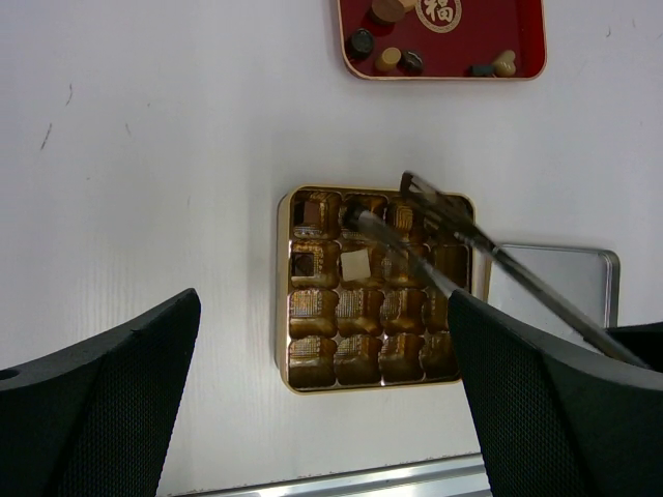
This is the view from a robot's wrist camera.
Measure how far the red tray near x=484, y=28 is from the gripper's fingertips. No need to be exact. About 17 inches
